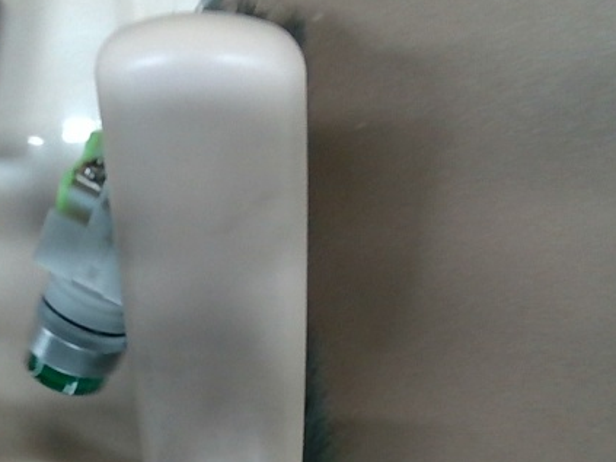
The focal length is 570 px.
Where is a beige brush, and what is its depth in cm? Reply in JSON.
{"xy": [210, 238], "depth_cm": 10.5}
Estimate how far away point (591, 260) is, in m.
0.146
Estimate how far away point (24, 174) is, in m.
0.184
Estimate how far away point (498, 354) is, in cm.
16.1
